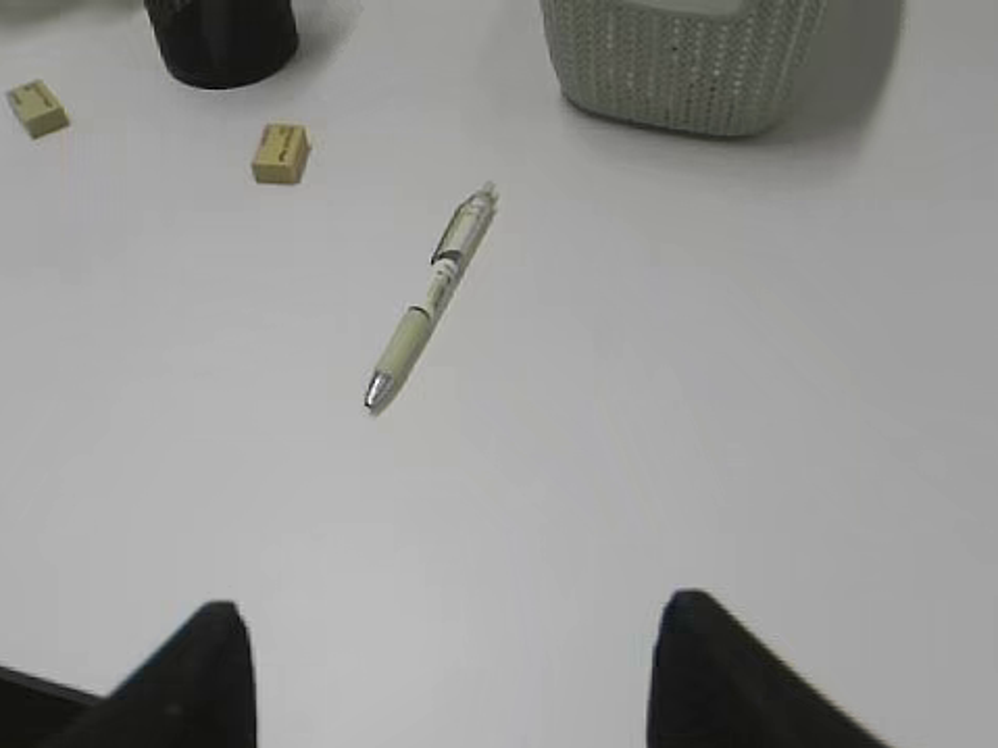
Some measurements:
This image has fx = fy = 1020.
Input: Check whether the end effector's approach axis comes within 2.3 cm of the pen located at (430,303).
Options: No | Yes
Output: No
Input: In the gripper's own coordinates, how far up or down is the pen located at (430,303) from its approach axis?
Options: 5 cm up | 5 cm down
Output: 5 cm down
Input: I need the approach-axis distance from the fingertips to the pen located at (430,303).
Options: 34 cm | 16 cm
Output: 34 cm
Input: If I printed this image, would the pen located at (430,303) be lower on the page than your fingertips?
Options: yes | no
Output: no
